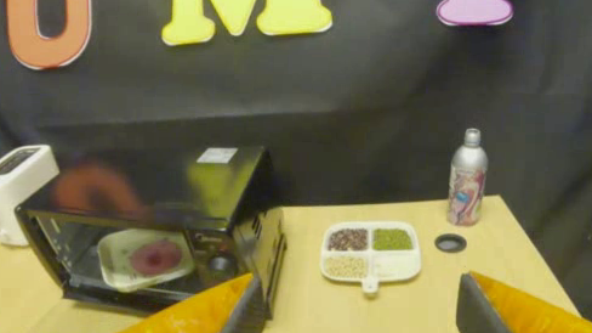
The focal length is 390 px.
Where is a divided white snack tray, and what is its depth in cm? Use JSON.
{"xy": [391, 264], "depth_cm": 56.7}
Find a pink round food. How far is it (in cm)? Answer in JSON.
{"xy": [159, 254], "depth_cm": 51.9}
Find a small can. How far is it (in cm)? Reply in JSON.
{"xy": [466, 173], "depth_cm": 63.7}
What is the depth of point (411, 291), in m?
0.521
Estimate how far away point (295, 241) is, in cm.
66.0
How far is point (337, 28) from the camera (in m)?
0.731
